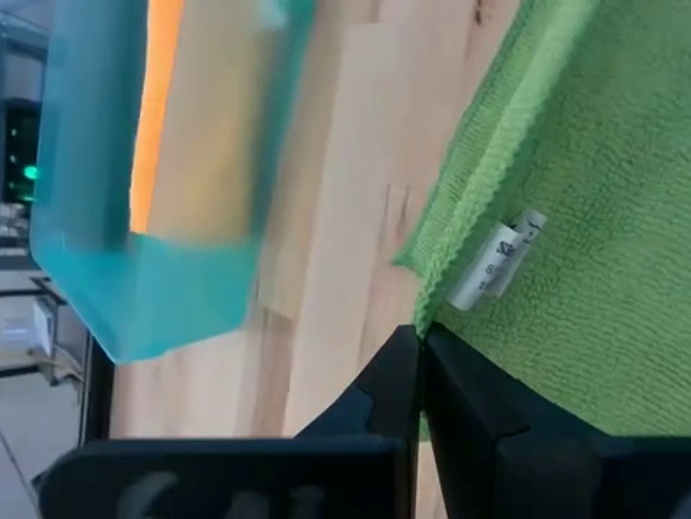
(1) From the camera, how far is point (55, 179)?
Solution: 35.3cm.
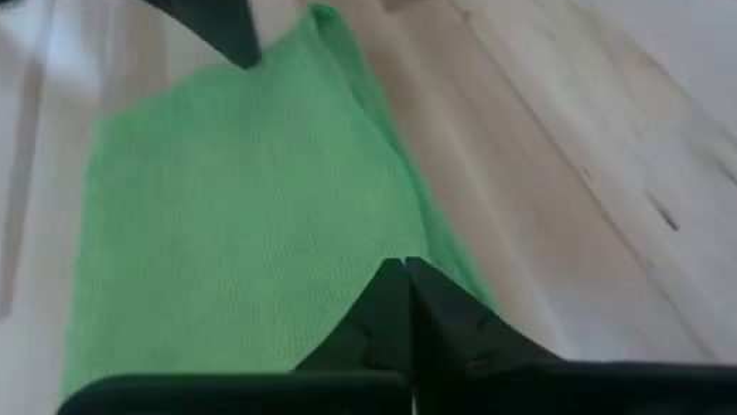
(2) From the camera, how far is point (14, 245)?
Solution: 22.2cm.
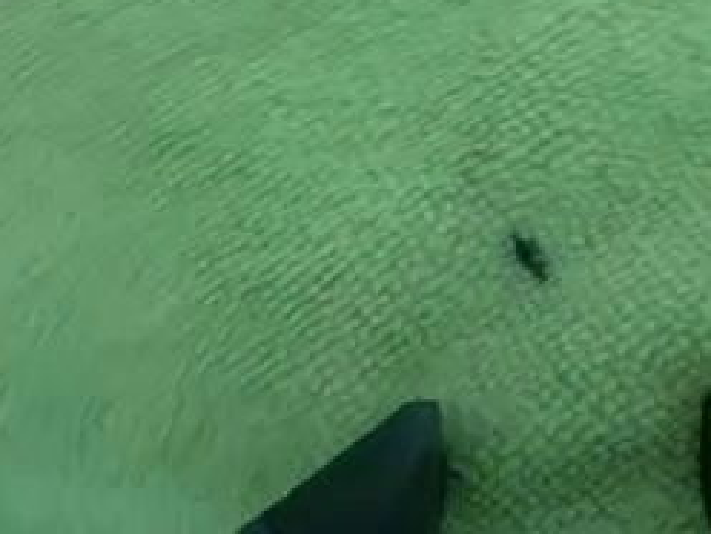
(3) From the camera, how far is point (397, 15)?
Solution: 12.1cm.
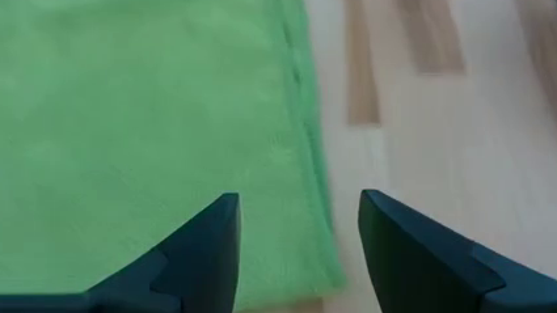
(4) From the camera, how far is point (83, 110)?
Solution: 20.7cm.
